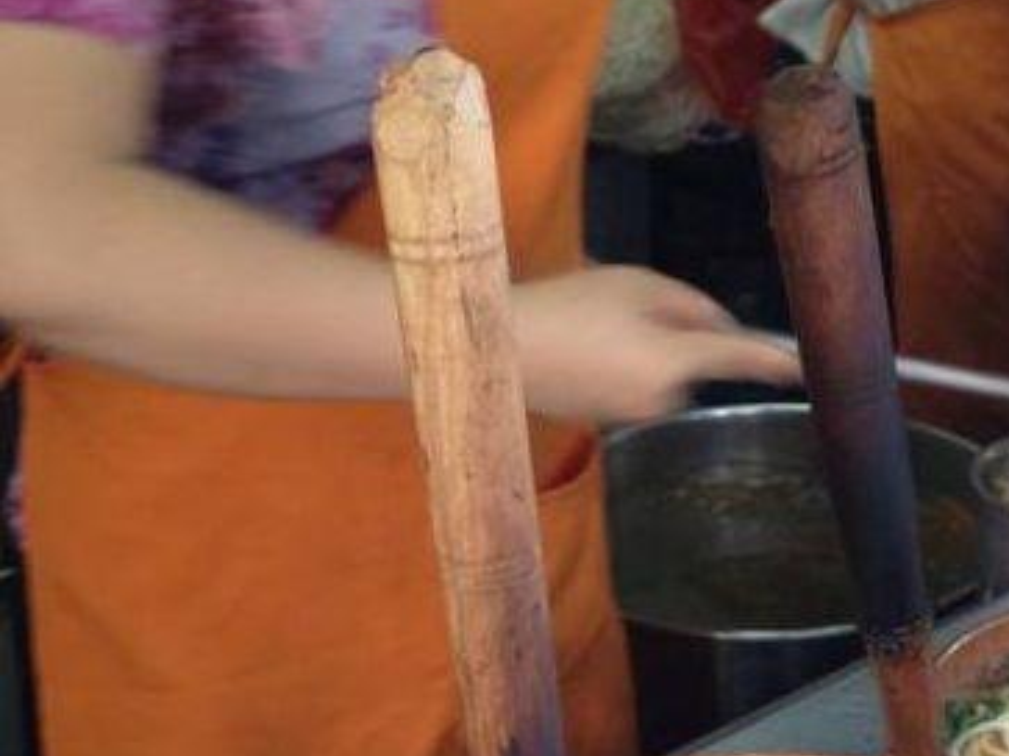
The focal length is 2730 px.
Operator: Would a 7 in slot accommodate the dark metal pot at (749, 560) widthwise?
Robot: no
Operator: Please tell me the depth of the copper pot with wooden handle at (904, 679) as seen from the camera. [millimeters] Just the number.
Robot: 1034
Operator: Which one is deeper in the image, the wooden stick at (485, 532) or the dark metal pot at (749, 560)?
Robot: dark metal pot
